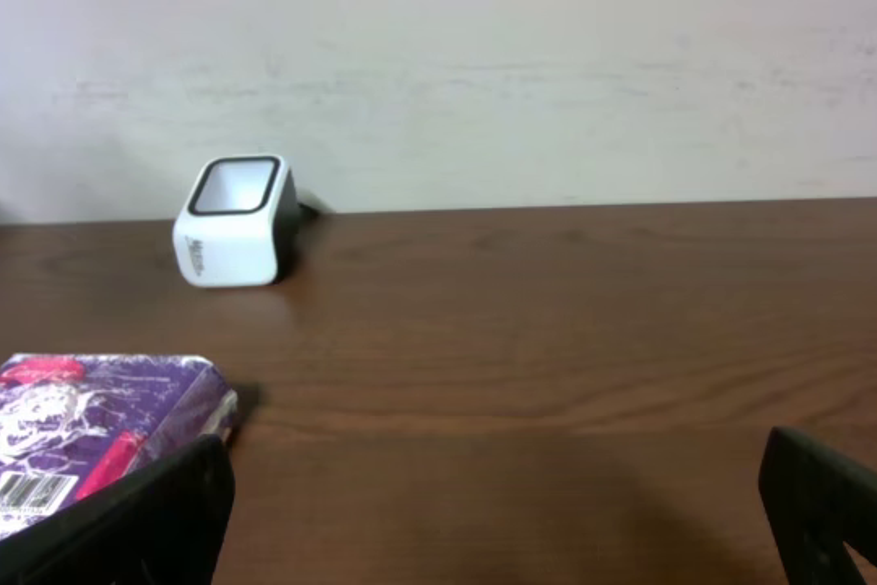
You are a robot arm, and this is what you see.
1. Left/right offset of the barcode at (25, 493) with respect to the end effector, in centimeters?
19.9 to the left
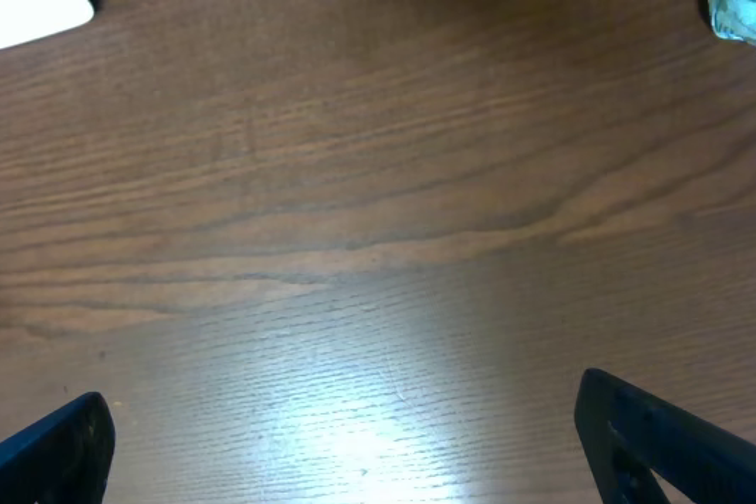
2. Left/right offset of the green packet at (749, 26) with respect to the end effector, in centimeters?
21.3 to the right
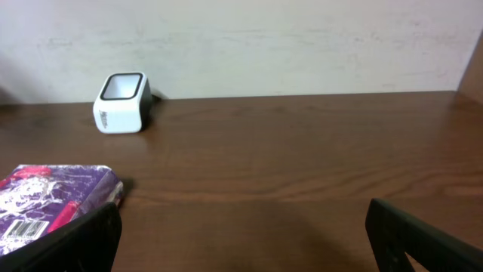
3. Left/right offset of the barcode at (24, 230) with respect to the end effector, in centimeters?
19.8 to the left
